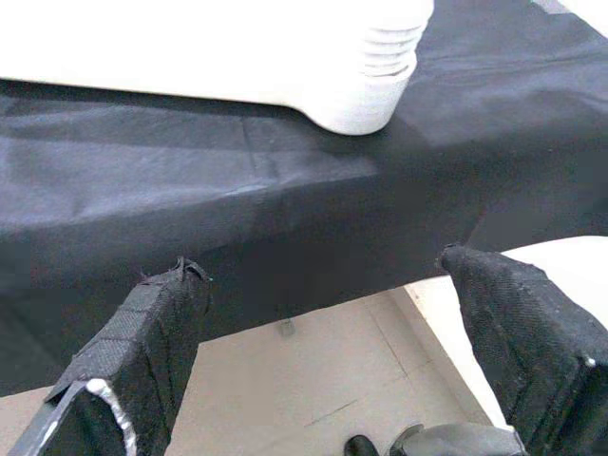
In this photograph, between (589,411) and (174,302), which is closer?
(589,411)

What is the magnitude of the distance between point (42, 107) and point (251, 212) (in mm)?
141

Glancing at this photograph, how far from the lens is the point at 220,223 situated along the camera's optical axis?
0.22 m

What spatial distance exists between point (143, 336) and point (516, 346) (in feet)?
0.23

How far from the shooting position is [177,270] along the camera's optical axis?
0.316 ft

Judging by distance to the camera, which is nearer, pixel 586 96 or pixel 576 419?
pixel 576 419

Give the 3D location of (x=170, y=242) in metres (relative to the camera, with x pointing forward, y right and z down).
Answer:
(0.213, -0.073, 0.009)

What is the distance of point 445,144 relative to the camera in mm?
250

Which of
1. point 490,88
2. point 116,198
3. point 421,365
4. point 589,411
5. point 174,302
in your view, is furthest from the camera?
point 421,365

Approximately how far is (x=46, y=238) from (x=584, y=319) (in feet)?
0.72

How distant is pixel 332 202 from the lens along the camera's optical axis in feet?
0.77

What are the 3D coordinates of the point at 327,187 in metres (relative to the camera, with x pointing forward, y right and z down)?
(0.228, 0.014, -0.023)

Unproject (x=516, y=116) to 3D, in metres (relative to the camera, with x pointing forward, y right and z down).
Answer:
(0.273, 0.152, -0.078)

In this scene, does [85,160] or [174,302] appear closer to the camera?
[174,302]

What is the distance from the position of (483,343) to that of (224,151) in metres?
0.18

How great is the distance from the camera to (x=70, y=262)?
20.3 centimetres

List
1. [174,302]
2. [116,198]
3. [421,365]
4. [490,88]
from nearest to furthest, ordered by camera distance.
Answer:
[174,302] → [116,198] → [490,88] → [421,365]

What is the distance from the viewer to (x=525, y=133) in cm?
26.7

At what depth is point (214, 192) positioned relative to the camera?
214 millimetres

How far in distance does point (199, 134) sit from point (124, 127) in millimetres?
44

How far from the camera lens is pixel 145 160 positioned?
219mm

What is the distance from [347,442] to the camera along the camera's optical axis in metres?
0.77

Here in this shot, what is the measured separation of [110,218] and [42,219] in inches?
1.22
